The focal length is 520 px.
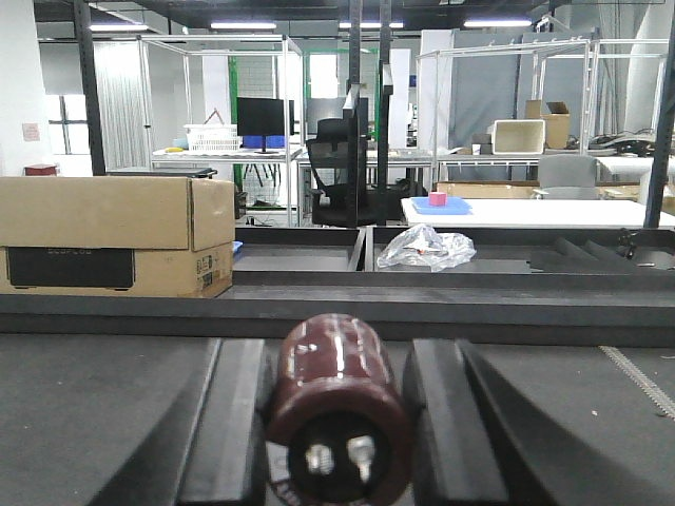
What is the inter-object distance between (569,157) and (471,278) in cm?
223.4

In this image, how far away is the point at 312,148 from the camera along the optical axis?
3187mm

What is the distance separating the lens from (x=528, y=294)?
3.592 ft

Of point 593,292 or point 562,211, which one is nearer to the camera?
point 593,292

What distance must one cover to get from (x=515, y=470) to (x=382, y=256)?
4.915 feet

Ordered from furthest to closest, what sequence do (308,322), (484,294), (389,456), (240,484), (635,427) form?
(484,294)
(635,427)
(308,322)
(389,456)
(240,484)

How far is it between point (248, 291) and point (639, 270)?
3.534 ft

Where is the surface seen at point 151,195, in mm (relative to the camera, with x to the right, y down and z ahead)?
(-329, -72, 931)

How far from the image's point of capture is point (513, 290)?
1.12m

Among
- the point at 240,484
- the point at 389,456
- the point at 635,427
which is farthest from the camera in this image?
the point at 635,427

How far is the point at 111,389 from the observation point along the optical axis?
787 millimetres

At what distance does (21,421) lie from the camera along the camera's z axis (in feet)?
2.32

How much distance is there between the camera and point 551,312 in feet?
2.92

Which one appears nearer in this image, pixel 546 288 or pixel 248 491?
pixel 248 491

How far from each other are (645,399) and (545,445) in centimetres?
81.2

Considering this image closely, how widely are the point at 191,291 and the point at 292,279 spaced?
263 millimetres

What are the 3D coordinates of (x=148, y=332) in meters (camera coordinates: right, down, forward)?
(-0.345, 0.178, 0.961)

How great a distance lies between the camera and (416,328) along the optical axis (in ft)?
3.01

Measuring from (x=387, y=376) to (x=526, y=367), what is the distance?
816 mm

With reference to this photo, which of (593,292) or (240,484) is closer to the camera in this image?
(240,484)

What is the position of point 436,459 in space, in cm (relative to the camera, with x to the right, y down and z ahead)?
(1.5, 3.3, 7.7)

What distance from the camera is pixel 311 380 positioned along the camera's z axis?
0.09m

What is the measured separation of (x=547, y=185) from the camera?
3.07 m
